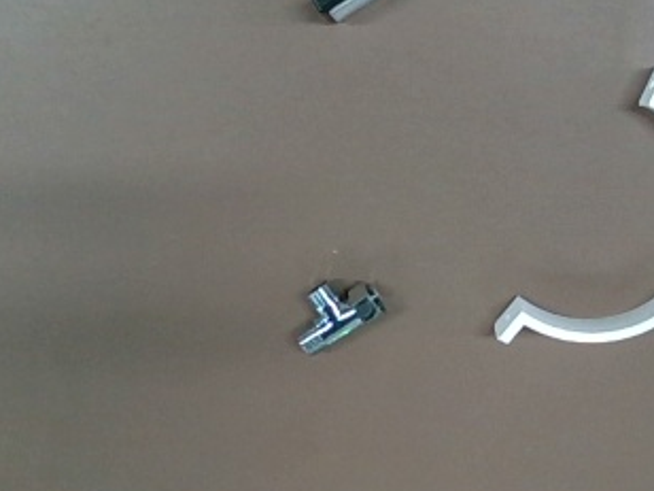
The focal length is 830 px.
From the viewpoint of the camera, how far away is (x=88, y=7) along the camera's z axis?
515 mm

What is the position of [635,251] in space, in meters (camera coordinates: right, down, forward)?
(0.196, 0.004, 0.508)

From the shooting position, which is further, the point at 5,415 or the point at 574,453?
the point at 5,415

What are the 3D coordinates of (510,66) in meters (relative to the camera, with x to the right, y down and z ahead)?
(0.112, -0.109, 0.493)

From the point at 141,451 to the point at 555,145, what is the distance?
34.4cm

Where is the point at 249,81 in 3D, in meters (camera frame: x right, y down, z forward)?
(-0.047, -0.102, 0.513)

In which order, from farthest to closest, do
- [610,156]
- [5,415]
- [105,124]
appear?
1. [5,415]
2. [105,124]
3. [610,156]

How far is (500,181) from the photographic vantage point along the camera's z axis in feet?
1.669

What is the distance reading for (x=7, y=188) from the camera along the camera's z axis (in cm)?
54.6

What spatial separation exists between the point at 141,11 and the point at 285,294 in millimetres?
198

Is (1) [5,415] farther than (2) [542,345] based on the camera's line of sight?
Yes

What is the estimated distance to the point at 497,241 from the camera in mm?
517

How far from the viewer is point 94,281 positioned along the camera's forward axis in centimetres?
55.3

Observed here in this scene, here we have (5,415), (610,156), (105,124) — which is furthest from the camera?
(5,415)

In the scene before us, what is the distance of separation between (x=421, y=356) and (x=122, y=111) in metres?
0.247

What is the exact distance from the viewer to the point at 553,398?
0.535 metres

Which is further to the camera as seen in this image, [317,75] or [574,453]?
[574,453]

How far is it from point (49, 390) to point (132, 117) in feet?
0.639

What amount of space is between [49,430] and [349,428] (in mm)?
205

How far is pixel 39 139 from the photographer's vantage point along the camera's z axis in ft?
1.759

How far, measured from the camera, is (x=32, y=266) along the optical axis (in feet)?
1.822

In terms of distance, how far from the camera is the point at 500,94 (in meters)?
0.497

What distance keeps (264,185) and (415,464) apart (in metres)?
0.212
